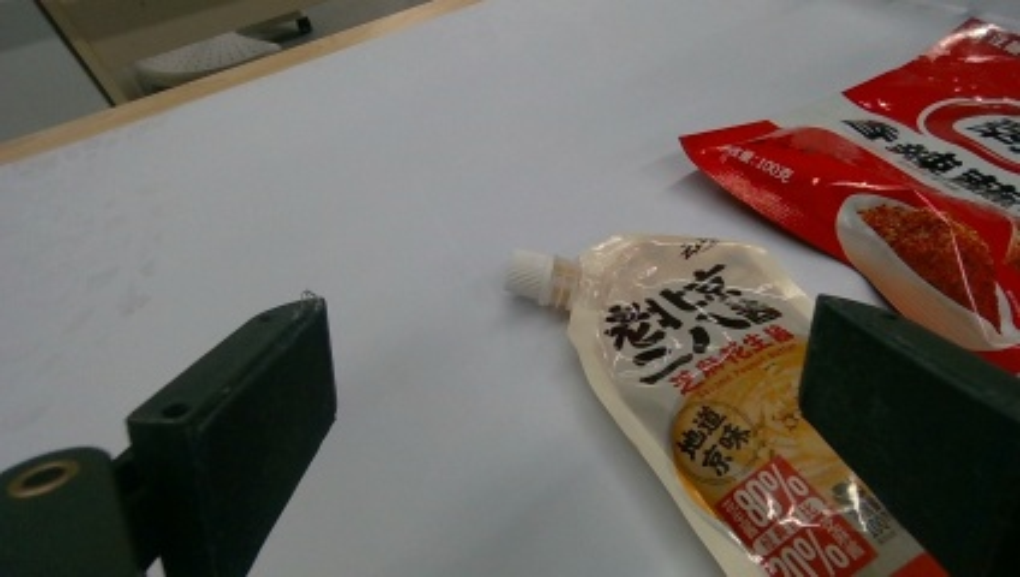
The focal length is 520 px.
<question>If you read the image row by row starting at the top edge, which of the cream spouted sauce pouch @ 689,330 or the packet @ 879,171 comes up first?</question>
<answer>the packet</answer>
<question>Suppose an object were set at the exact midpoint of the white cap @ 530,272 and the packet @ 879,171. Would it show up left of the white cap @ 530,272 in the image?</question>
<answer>no</answer>
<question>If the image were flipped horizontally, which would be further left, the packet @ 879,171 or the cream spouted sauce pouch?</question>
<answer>the packet</answer>
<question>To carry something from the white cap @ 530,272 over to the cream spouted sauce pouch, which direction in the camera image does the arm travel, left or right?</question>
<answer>right</answer>
